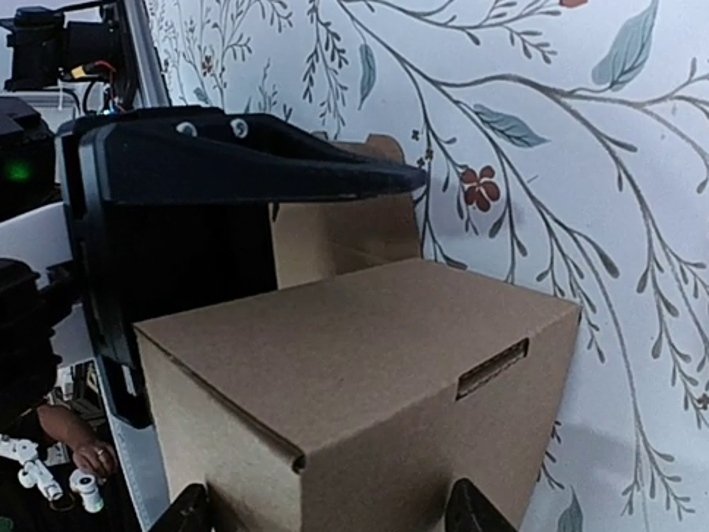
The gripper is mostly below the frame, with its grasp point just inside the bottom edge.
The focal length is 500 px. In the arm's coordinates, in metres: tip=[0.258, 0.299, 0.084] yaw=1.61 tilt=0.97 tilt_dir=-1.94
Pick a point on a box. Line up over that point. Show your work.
Box: pixel (328, 405)
Spot straight below the gripper: (329, 507)
Offset right in the picture: about 0.010 m
Offset up in the picture: about 0.029 m
Picture right, in the arm's axes = (cos(yaw), sin(yaw)) = (cos(1.61), sin(1.61)) = (-0.039, 0.999)
Picture up, in the arm's axes = (-sin(yaw), cos(yaw)) = (-0.999, -0.039)
Move = offset right * picture right + offset up * picture up = 0.010 * (-0.039, 0.999) + 0.029 * (-0.999, -0.039) = (-0.029, 0.009) m
Target = tip + move = (0.258, 0.299) + (-0.029, 0.009) = (0.229, 0.308) m
Length of the move = sqrt((-0.029)^2 + 0.009^2) = 0.030 m
Lined up to begin with (within 0.02 m)? 0.030 >= 0.02, so no
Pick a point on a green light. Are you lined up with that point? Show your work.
Green light: pixel (19, 172)
Spot straight below the gripper: (329, 507)
Offset right in the picture: about -0.186 m
Offset up in the picture: about 0.081 m
Picture right, in the arm's axes = (cos(yaw), sin(yaw)) = (cos(1.61), sin(1.61)) = (-0.039, 0.999)
Picture up, in the arm's axes = (-sin(yaw), cos(yaw)) = (-0.999, -0.039)
Move = offset right * picture right + offset up * picture up = -0.186 * (-0.039, 0.999) + 0.081 * (-0.999, -0.039) = (-0.074, -0.189) m
Target = tip + move = (0.258, 0.299) + (-0.074, -0.189) = (0.184, 0.110) m
Length of the move = sqrt((-0.074)^2 + (-0.189)^2) = 0.203 m
Lined up (within 0.02 m)? 0.203 >= 0.02, so no
